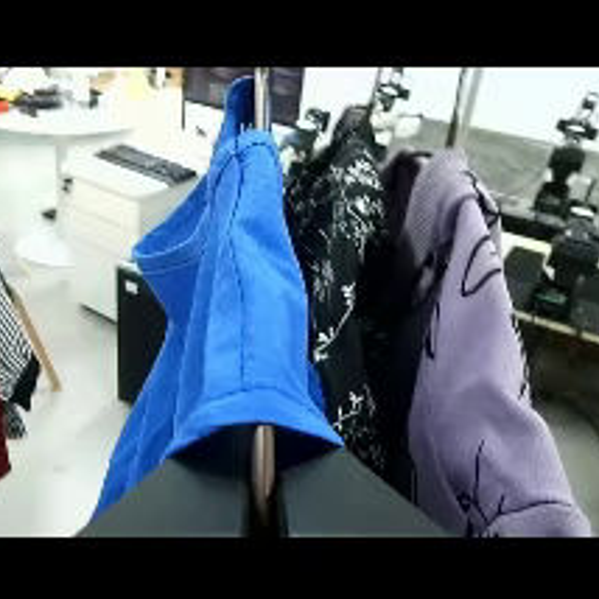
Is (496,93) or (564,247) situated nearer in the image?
(564,247)

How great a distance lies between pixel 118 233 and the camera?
3020mm

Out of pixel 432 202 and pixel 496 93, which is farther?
pixel 496 93

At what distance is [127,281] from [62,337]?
0.873m

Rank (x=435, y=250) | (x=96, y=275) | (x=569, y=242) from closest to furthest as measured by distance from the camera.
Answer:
(x=435, y=250) → (x=569, y=242) → (x=96, y=275)

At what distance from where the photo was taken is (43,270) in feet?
12.030

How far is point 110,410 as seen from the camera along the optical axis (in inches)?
98.89

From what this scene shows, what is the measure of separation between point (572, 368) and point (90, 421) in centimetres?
224.5

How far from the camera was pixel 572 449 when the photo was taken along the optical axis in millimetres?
2569

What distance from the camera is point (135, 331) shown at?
2398 mm

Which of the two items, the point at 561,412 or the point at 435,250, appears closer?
the point at 435,250

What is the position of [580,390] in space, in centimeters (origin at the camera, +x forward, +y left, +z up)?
(300.1, -127.8, -41.8)

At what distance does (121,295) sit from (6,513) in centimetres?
84.8

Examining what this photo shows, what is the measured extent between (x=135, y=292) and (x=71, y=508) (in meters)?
0.778

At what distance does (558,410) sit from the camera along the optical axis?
9.245ft

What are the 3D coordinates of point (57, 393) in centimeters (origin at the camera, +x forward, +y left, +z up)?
(255.8, 99.1, -38.3)

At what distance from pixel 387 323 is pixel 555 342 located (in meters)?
3.031

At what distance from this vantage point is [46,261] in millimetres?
3655

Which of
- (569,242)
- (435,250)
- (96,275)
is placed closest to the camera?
(435,250)

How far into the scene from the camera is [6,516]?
191.8 centimetres

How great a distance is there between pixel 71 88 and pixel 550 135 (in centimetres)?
316.5

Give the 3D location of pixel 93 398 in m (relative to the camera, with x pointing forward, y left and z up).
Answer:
(2.565, 0.842, -0.406)

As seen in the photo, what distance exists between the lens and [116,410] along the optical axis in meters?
2.517
